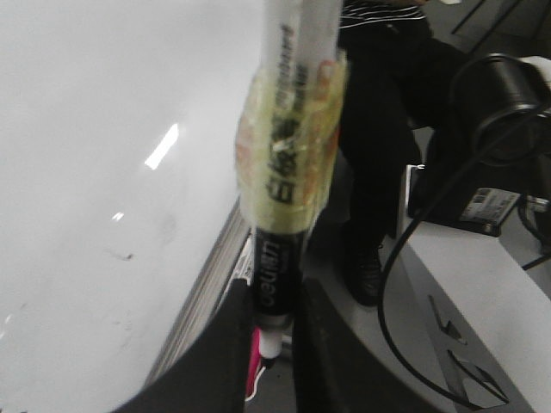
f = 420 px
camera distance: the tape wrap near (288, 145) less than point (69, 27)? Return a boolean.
true

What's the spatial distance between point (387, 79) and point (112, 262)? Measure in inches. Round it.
Just about 37 in.

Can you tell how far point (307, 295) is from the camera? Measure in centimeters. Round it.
Looks like 10 cm.

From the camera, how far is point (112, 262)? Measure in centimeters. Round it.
Around 22 cm.

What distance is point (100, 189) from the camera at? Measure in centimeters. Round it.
Its depth is about 23 cm.

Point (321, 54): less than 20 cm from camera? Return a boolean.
true

